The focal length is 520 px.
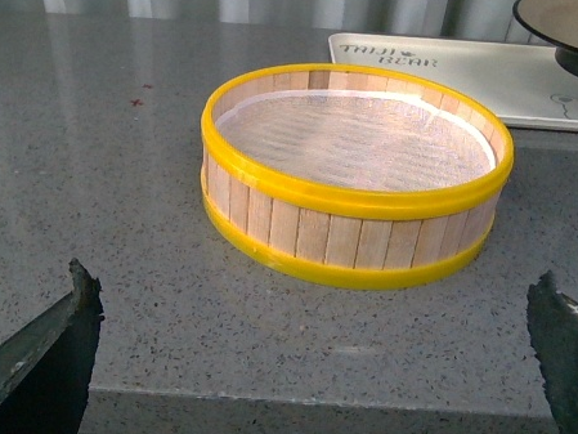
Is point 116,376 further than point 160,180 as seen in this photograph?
No

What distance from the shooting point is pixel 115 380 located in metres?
0.25

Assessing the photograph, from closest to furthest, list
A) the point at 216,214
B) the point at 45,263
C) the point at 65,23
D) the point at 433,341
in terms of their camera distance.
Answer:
the point at 433,341, the point at 45,263, the point at 216,214, the point at 65,23

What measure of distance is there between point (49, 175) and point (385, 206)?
0.27 metres

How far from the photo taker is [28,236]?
1.088 feet

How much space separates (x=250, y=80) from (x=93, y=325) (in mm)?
353

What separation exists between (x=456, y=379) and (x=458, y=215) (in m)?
0.09

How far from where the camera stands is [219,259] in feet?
1.07

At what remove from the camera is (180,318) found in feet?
0.93

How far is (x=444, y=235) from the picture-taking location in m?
0.31

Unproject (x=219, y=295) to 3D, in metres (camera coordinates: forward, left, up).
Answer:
(0.301, 0.041, -0.046)

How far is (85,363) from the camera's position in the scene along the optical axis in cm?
9.0

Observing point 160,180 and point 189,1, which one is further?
point 189,1

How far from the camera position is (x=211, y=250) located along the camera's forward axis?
1.095 feet

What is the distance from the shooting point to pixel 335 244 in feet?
0.97

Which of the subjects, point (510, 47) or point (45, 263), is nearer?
point (45, 263)

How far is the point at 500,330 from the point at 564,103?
1.379 feet

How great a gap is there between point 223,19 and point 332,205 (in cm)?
61.2

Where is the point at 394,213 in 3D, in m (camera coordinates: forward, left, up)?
(0.283, -0.057, 0.002)

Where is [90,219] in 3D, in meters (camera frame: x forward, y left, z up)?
(0.352, 0.138, -0.002)

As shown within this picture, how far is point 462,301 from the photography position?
0.31 meters

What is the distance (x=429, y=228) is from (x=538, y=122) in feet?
1.04

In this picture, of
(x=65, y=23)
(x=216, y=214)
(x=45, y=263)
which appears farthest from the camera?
(x=65, y=23)
